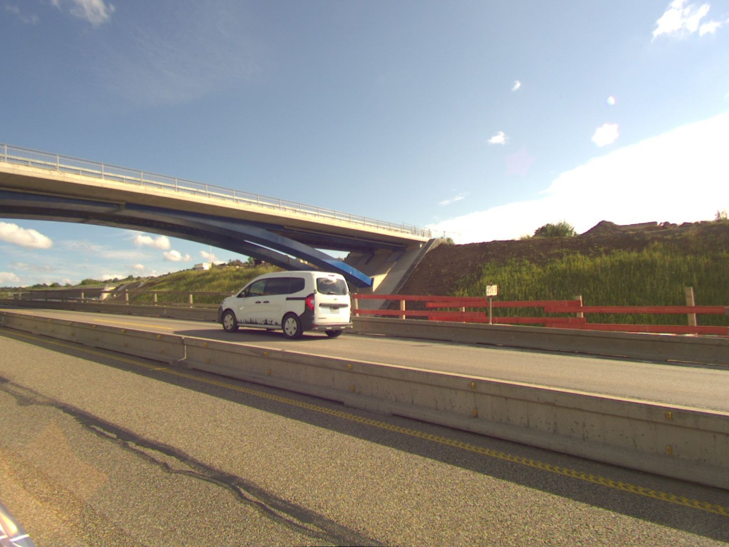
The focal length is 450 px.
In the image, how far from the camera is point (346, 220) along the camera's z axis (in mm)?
46977

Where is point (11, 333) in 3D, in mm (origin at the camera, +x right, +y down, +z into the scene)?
(-10594, 1757, 13167)

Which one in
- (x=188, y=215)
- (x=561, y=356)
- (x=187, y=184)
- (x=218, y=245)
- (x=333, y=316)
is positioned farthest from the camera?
(x=218, y=245)

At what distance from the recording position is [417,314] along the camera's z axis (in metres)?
14.3

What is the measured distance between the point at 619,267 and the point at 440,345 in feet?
118

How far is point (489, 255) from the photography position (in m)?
51.8

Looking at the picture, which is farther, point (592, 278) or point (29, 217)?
point (592, 278)

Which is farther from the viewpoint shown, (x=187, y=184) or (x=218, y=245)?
(x=218, y=245)

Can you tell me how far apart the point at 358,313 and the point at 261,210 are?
95.0ft

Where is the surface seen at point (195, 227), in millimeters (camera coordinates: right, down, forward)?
(-13864, -3645, 36577)

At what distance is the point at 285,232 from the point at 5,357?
114ft

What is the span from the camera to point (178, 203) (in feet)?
106

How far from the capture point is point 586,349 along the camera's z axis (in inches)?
398

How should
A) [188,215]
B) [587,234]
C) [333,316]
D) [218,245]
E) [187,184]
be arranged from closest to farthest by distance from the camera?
[333,316]
[187,184]
[188,215]
[218,245]
[587,234]

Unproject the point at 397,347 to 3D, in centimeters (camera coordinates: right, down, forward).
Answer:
(77, 167, 1065)

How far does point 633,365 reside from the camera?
839cm

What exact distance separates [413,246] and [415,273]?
21.6ft

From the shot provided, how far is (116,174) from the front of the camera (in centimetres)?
2823

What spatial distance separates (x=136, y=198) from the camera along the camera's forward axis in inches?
1174

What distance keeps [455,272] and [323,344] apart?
41523 mm

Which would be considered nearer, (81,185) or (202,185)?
(81,185)

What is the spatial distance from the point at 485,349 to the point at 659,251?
38.0 meters

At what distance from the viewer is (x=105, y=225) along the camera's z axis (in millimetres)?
35412
